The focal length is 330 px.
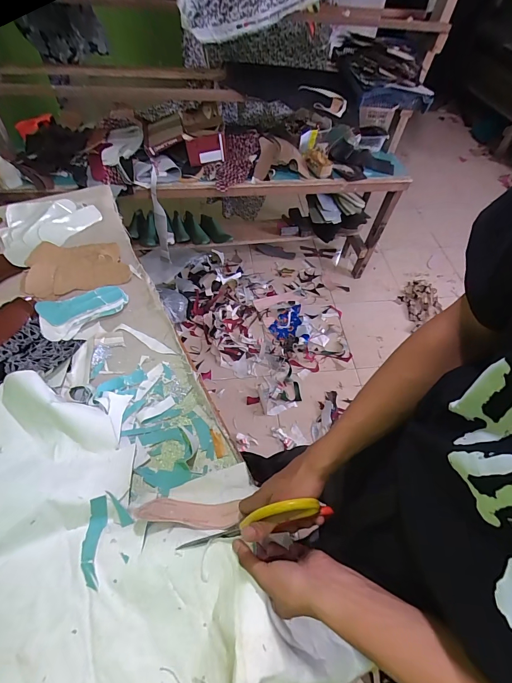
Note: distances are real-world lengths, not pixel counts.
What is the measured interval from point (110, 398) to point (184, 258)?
53.51 inches

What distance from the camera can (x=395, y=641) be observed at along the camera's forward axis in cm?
29.5

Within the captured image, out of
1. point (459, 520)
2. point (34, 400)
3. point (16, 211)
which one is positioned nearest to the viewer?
point (459, 520)

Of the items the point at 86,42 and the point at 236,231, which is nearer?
the point at 86,42

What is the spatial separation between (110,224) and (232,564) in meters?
0.83

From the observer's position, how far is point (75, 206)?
0.86 meters

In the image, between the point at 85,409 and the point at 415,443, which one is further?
the point at 85,409

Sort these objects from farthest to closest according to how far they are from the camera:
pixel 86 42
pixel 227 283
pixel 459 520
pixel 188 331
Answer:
pixel 227 283, pixel 188 331, pixel 86 42, pixel 459 520

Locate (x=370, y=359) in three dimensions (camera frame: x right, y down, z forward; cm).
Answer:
(56.0, 8.9, 162.9)

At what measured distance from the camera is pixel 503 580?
0.762 ft

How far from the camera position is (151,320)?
2.398ft

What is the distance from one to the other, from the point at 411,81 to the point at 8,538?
168.1 cm

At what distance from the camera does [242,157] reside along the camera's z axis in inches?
49.23

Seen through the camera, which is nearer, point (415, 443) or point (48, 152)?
point (415, 443)

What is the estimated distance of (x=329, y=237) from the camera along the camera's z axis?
1.74 meters

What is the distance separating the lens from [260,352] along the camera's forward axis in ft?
5.26

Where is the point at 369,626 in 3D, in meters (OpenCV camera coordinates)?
(0.105, 0.264, 0.309)

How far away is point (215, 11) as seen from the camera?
885 mm

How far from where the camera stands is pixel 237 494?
1.762 feet

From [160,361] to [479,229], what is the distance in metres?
0.57

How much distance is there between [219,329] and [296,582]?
1.33m

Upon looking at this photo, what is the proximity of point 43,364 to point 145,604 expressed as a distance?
44.5 centimetres

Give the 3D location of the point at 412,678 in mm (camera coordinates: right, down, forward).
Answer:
(129, 278, 275)
